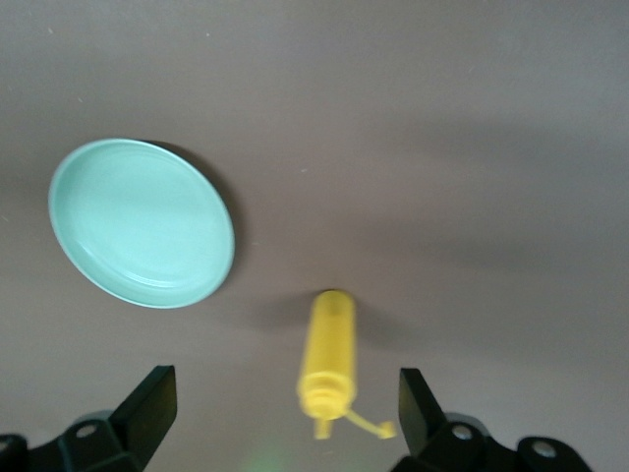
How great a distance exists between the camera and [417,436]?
0.403 ft

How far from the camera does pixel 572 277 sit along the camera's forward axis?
1.366ft

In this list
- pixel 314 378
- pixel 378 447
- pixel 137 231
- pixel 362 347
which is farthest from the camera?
pixel 378 447

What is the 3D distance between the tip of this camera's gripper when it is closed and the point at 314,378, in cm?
18.0

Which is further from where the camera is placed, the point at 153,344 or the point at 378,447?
the point at 378,447

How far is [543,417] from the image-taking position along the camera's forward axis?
1.678 feet

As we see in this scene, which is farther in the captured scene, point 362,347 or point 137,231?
point 362,347

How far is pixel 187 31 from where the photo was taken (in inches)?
13.41

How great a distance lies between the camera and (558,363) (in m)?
0.468

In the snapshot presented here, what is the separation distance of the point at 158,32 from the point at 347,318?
1.090ft

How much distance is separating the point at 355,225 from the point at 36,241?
1.252 feet

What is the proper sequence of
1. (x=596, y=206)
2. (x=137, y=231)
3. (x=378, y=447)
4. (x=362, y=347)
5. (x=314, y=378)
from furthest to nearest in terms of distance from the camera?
(x=378, y=447) → (x=362, y=347) → (x=137, y=231) → (x=596, y=206) → (x=314, y=378)

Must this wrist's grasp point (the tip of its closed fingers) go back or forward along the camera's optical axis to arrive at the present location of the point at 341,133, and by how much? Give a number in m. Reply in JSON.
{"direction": "forward", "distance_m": 0.205}

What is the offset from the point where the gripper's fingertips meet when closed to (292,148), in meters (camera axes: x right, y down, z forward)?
(-0.014, -0.148, 0.216)

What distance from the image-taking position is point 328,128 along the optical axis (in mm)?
368

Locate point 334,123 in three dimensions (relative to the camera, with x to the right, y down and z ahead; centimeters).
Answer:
(1.7, -11.0, 36.5)

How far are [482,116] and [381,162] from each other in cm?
10.1

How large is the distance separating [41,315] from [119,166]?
26.6cm

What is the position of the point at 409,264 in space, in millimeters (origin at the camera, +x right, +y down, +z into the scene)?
(103, 30, 426)

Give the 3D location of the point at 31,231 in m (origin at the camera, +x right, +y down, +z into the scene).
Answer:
(-0.339, -0.007, 0.448)

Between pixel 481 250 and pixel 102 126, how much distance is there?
417 millimetres

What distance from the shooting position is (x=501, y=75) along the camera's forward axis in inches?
13.21

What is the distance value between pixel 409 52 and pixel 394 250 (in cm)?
19.7

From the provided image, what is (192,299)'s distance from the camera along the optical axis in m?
0.440

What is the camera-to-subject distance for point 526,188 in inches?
14.87

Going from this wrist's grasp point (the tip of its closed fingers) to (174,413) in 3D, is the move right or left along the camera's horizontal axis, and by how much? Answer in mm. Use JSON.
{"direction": "left", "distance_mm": 46}
